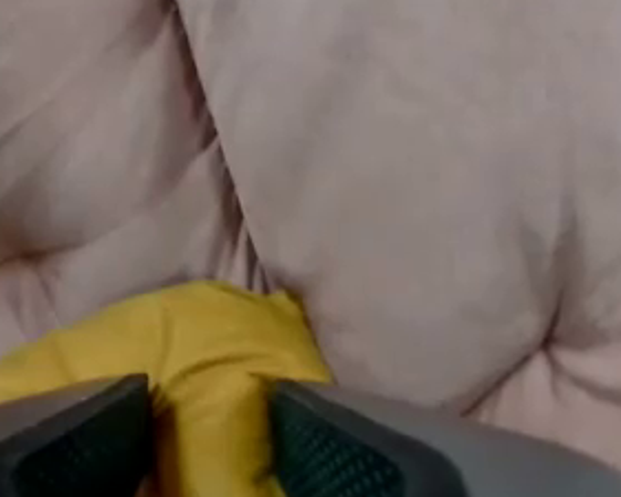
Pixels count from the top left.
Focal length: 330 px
farther target (the spot at pixel (407, 73), the spot at pixel (129, 160)) - The spot at pixel (129, 160).
the spot at pixel (1, 144) to the spot at pixel (306, 5) straight line - 12.2 centimeters.
nearer item, the spot at pixel (527, 241) vs the spot at pixel (16, 325) - The spot at pixel (527, 241).
range the spot at pixel (527, 241) to the spot at pixel (129, 160) - 14.0 centimeters.
the spot at pixel (16, 325) distance from the spot at pixel (407, 73) - 20.0 centimeters.
